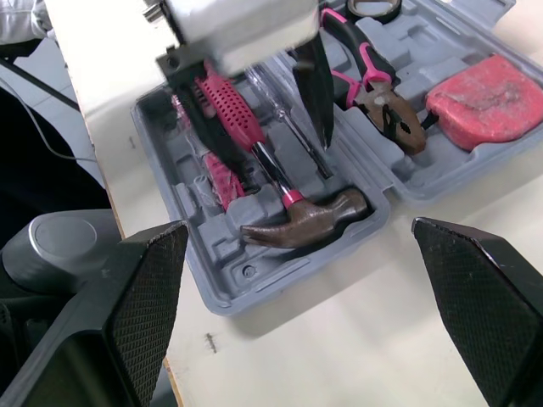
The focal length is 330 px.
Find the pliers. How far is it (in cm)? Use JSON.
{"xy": [391, 114], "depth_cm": 21.6}
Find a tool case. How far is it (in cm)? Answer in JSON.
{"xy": [436, 38], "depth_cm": 24.5}
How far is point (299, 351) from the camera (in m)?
0.185
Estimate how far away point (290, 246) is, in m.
0.190
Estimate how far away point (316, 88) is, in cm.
18.2
